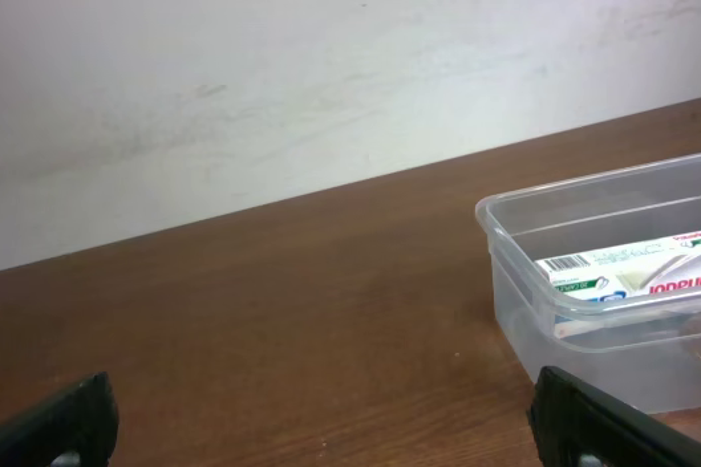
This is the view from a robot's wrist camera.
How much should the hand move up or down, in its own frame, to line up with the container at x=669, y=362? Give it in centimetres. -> 8.3 down
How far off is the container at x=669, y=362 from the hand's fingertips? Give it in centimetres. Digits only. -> 22.1
